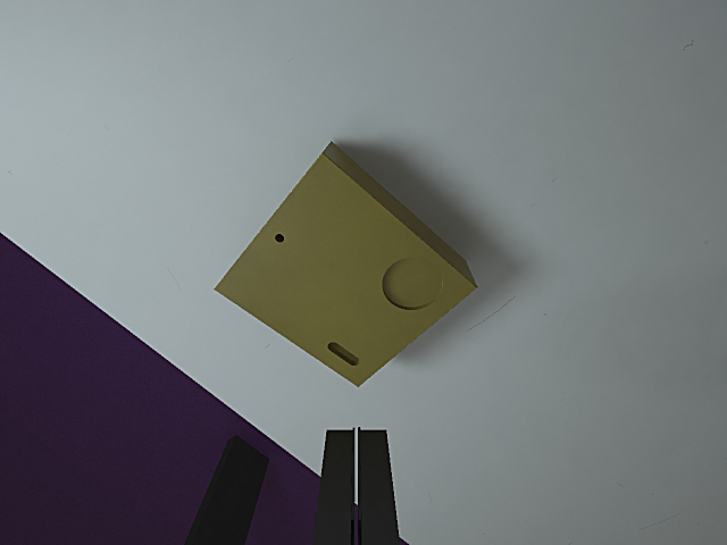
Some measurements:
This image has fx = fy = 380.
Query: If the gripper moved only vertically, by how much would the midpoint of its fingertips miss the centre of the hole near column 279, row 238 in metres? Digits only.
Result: 0.07
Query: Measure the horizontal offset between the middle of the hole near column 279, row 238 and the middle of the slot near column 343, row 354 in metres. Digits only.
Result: 0.08
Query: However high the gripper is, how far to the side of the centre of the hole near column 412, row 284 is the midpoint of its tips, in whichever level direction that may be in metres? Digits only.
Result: 0.04
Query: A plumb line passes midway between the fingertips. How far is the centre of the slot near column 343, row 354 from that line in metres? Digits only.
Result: 0.03
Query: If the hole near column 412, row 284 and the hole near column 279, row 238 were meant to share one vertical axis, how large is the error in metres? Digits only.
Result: 0.07
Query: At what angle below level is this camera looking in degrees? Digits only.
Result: 62
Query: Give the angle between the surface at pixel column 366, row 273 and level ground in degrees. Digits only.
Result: 0
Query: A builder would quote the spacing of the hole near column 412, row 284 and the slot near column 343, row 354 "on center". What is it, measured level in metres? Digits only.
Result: 0.06
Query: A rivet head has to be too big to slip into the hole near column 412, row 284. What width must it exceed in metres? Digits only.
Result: 0.03
